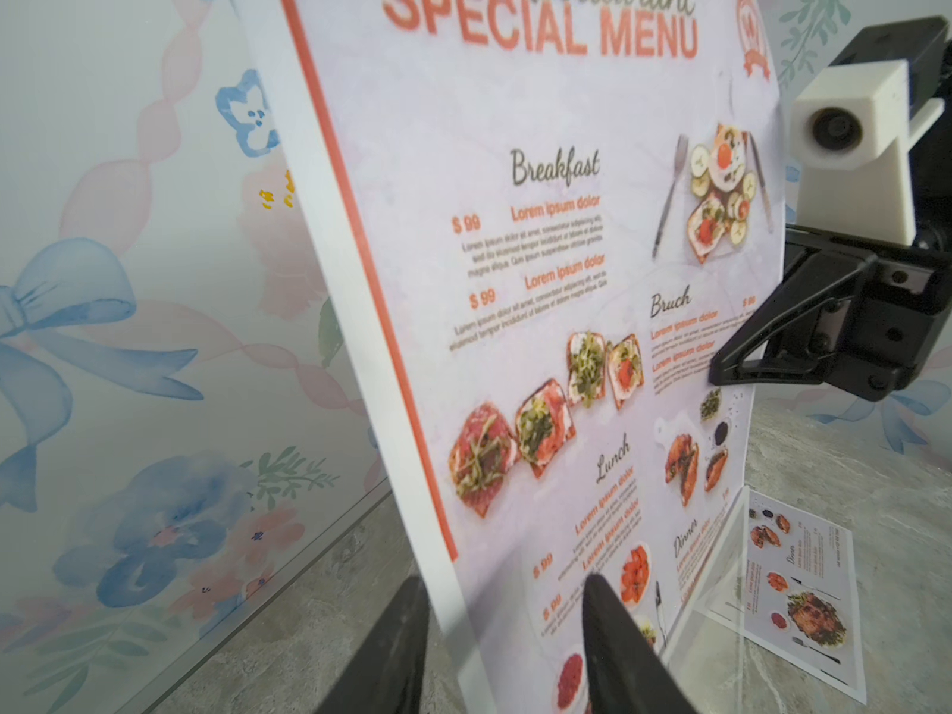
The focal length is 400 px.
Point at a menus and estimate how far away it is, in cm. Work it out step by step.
Position in the image: (801, 591)
Edges: (743, 602), (857, 594)
Size in the image = √((857 - 743)² + (602 - 594)²) = 114 px
Real size ≈ 14.5 cm
Distance = focal length · real size / size in the image = 400 · 14.5 / 114 = 50.9 cm
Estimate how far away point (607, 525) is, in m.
0.15
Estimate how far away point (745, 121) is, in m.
0.17
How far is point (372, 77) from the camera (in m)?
0.08
